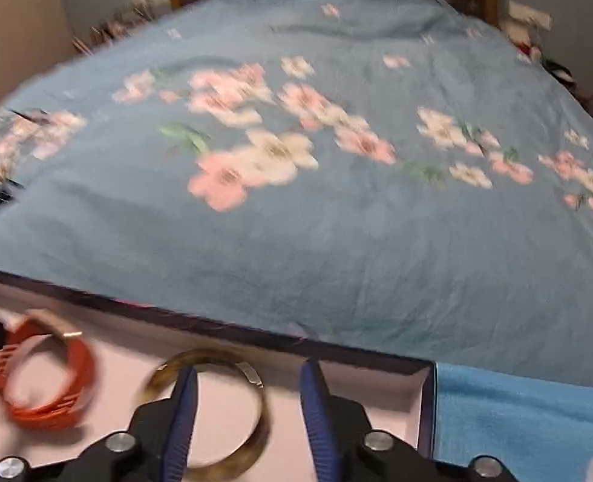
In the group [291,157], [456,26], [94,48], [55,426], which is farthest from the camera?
[94,48]

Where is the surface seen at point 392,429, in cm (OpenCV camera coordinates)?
(4.5, 8.2, 14.8)

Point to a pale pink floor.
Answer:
[366,396]

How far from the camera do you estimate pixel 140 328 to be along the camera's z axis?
171 mm

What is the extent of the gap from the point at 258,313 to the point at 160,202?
0.524 ft

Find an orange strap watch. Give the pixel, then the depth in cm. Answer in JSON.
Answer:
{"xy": [76, 372], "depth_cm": 14.8}

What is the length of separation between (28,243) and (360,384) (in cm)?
38.1

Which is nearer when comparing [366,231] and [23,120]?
[366,231]

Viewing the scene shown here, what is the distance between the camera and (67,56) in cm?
212.5

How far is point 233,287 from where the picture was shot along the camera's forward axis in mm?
313

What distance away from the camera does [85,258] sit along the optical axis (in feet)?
1.090

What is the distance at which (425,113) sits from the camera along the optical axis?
0.620 metres

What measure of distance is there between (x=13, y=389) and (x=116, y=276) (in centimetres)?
17.7

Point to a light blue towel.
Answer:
[578, 420]

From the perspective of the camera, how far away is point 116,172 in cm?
39.2

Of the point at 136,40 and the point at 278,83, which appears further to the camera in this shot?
the point at 136,40

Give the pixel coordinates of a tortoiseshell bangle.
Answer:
(258,408)

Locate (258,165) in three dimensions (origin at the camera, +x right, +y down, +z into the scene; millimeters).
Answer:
(-40, -82, 397)

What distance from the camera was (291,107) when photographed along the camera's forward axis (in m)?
0.539

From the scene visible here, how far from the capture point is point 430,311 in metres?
0.289

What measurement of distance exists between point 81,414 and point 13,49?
2626 mm
